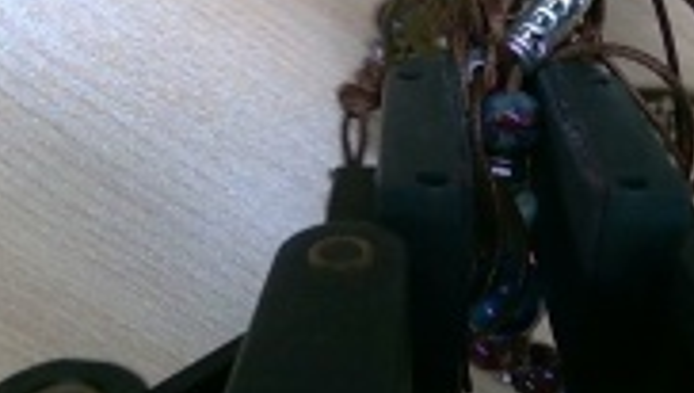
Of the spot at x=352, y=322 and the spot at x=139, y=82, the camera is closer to the spot at x=352, y=322.
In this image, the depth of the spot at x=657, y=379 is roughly 78 mm.
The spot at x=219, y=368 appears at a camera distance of 74 mm.
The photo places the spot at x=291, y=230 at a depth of 138 mm.
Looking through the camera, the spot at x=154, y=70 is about 134 mm away.
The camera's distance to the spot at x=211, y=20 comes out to 131 mm.
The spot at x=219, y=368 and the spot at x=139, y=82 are 73 mm apart.
